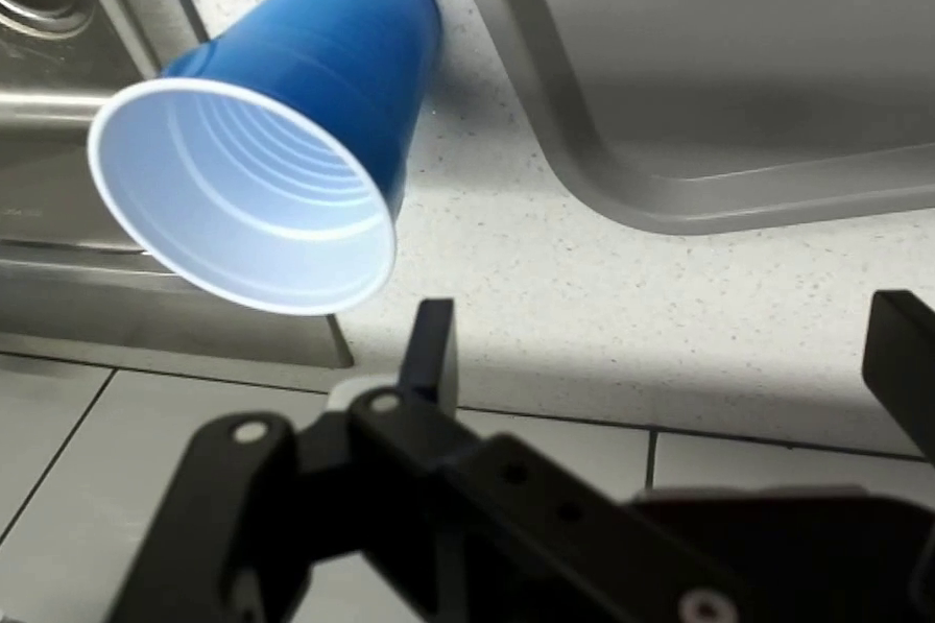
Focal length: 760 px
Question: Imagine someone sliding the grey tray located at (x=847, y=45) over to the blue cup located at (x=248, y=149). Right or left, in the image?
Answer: left

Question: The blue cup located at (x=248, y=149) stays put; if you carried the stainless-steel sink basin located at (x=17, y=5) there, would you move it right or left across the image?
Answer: right

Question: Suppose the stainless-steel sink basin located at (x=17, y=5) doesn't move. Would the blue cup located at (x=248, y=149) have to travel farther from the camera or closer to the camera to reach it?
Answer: farther

